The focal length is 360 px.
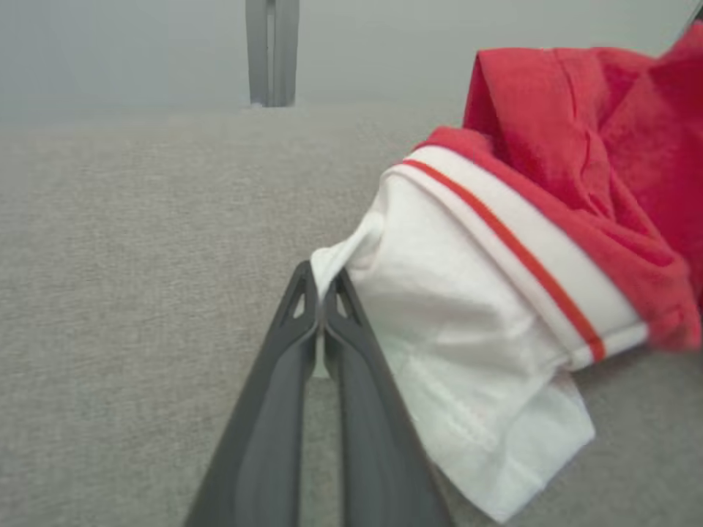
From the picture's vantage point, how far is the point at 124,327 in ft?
0.451

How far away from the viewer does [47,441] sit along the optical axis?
0.352 ft

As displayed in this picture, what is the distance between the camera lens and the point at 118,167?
210 mm

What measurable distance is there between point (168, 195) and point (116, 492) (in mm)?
149

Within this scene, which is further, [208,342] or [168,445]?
[208,342]

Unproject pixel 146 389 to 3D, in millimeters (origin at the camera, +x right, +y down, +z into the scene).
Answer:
(-75, 46, 124)

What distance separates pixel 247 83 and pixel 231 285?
53.7cm

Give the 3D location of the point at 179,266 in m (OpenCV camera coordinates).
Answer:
(-0.082, 0.001, 0.162)

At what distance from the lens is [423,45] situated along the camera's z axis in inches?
25.03

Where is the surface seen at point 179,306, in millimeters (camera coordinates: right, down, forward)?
(-74, 19, 149)

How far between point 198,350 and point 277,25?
1.851 feet

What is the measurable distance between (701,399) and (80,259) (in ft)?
0.946

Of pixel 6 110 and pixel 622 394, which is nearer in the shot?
pixel 622 394

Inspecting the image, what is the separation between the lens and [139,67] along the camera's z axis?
1.623 feet

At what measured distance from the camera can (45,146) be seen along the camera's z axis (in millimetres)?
219

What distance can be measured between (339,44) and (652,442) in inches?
24.70

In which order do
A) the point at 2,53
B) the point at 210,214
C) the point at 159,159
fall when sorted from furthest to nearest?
the point at 2,53 → the point at 159,159 → the point at 210,214

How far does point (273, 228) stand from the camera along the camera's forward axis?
0.189m

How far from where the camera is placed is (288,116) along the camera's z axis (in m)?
0.293

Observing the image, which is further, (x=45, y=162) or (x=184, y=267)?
(x=45, y=162)

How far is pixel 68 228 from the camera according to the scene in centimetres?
16.8

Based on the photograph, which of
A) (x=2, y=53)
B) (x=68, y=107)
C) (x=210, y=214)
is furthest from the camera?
(x=68, y=107)

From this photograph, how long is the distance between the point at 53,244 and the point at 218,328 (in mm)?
100
